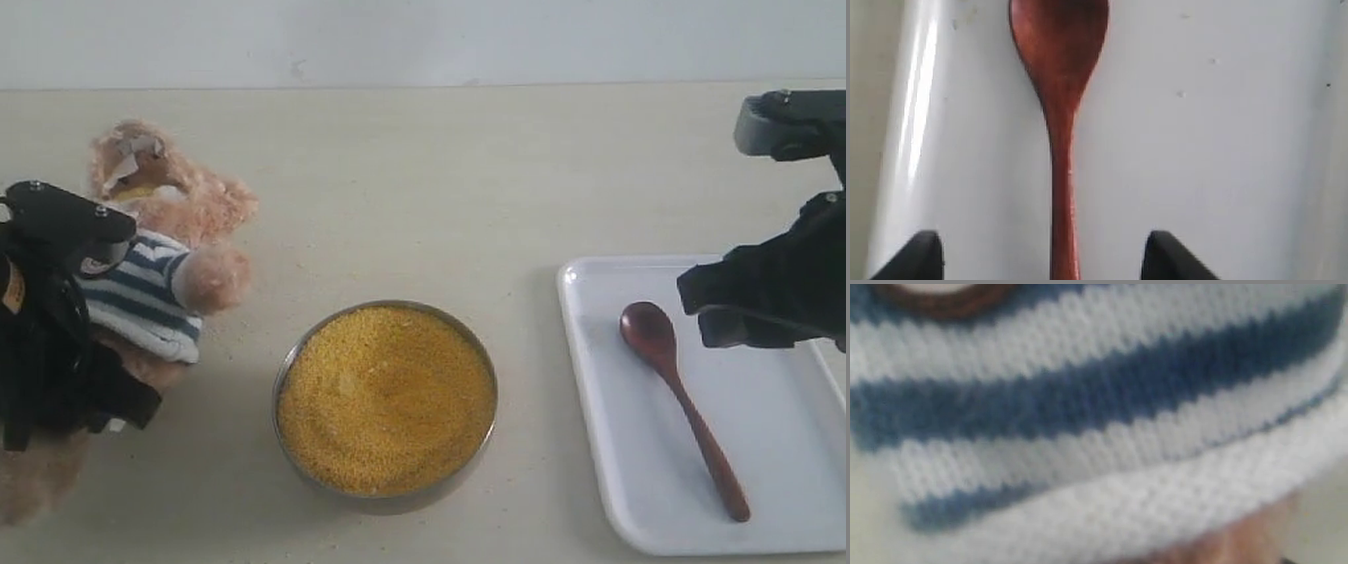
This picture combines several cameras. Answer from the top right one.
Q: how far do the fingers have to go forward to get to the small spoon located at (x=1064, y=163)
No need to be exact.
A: 12 centimeters
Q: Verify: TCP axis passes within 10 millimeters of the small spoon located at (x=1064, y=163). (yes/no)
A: no
